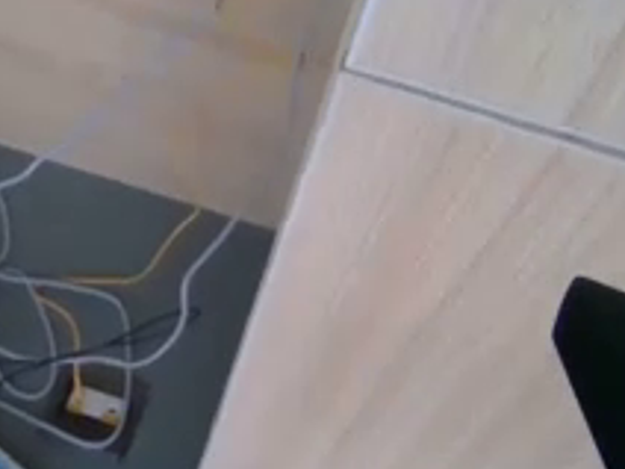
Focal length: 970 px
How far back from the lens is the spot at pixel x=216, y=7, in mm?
Around 962 mm.
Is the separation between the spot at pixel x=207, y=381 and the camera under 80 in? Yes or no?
Yes.
